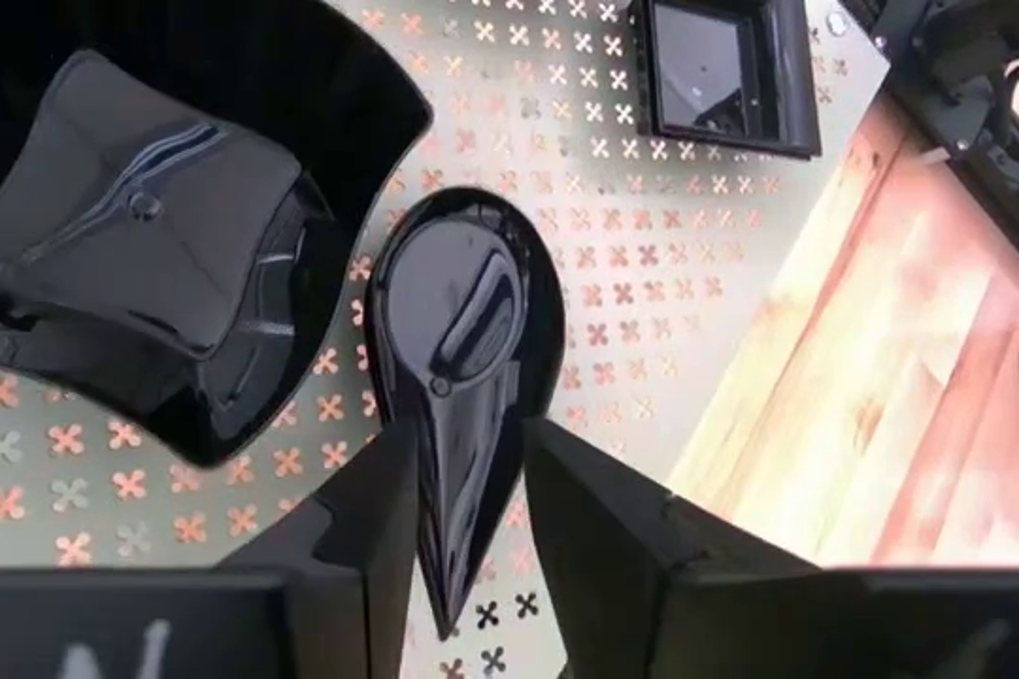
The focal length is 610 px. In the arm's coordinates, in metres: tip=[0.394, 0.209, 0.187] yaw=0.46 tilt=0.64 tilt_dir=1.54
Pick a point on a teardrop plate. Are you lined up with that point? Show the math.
Teardrop plate: at (463, 349)
Where the gripper would land if lowered vertically: (433, 456)
Gap right in the image ≈ 0.008 m
Gap up in the image ≈ 0.024 m
Image right, in the arm's axes = (cos(yaw), sin(yaw)) = (cos(0.46), sin(0.46)) = (0.896, 0.444)
Image up, in the arm's axes = (-sin(yaw), cos(yaw)) = (-0.444, 0.896)
Move = gap right × image right + gap up × image up = 0.008 × (0.896, 0.444) + 0.024 × (-0.444, 0.896) = (-0.003, 0.025) m
New position = tip + move = (0.394, 0.209) + (-0.003, 0.025) = (0.391, 0.234) m
Distance to move = √((-0.003)² + 0.025²) = 0.025 m
Lined up (within 0.02 m)? 0.025 ≥ 0.02, so no
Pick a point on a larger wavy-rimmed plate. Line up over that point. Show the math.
Larger wavy-rimmed plate: at (97, 210)
Where the gripper would land if lowered vertically: (433, 456)
Gap right in the image ≈ -0.069 m
Gap up in the image ≈ 0.047 m
Image right, in the arm's axes = (cos(yaw), sin(yaw)) = (cos(0.46), sin(0.46)) = (0.896, 0.444)
Image up, in the arm's axes = (-sin(yaw), cos(yaw)) = (-0.444, 0.896)
Move = gap right × image right + gap up × image up = -0.069 × (0.896, 0.444) + 0.047 × (-0.444, 0.896) = (-0.083, 0.011) m
New position = tip + move = (0.394, 0.209) + (-0.083, 0.011) = (0.311, 0.220) m
Distance to move = √((-0.083)² + 0.011²) = 0.084 m
Lined up already (within 0.02 m)? 0.084 ≥ 0.02, so no
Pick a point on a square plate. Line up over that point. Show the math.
Square plate: at (731, 66)
Where the gripper would land if lowered vertically: (433, 456)
Gap right in the image ≈ 0.100 m
Gap up in the image ≈ 0.118 m
Image right, in the arm's axes = (cos(yaw), sin(yaw)) = (cos(0.46), sin(0.46)) = (0.896, 0.444)
Image up, in the arm's axes = (-sin(yaw), cos(yaw)) = (-0.444, 0.896)
Move = gap right × image right + gap up × image up = 0.100 × (0.896, 0.444) + 0.118 × (-0.444, 0.896) = (0.037, 0.150) m
New position = tip + move = (0.394, 0.209) + (0.037, 0.150) = (0.431, 0.359) m
Distance to move = √(0.037² + 0.150²) = 0.154 m
Lined up already (within 0.02 m)? 0.154 ≥ 0.02, so no
